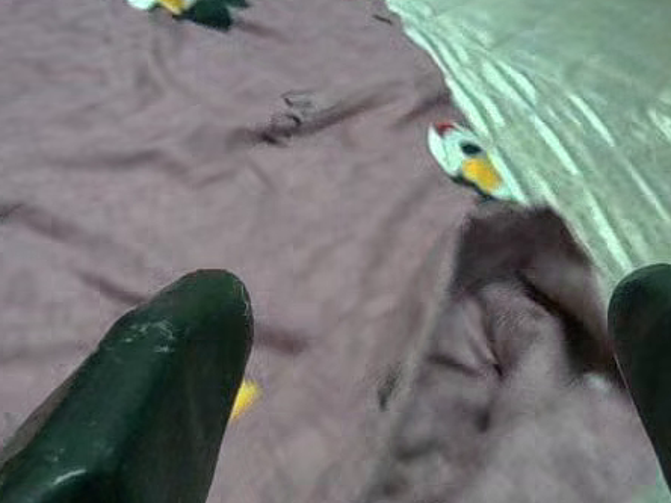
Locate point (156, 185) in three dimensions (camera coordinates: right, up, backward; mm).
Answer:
(-110, 41, -394)

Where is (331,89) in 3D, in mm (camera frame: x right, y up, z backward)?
(-2, 133, -513)

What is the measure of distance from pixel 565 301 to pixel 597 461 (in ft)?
0.278

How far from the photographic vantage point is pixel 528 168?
538 mm

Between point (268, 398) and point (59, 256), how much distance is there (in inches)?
5.98

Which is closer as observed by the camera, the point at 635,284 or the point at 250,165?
the point at 635,284

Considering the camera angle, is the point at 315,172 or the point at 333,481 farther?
the point at 315,172

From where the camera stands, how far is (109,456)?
60 millimetres

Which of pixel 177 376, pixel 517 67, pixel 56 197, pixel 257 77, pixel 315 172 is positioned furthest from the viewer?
pixel 517 67

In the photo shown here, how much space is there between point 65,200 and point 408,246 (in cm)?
20.4

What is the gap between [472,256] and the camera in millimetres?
294

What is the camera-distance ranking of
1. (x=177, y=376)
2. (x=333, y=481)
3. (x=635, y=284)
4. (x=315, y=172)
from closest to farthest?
(x=177, y=376) → (x=635, y=284) → (x=333, y=481) → (x=315, y=172)

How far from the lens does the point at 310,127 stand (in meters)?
0.470

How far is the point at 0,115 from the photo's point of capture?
42.2 cm

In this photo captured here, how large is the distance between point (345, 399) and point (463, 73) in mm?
501

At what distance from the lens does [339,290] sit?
357 mm

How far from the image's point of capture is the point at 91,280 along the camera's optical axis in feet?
1.062

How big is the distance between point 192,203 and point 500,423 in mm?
230

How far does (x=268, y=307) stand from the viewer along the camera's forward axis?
0.336 metres

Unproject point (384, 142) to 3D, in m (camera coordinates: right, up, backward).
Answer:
(0.039, 0.084, -0.475)

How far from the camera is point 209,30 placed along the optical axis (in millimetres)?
561

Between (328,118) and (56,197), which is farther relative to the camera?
(328,118)

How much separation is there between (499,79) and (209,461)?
2.108ft
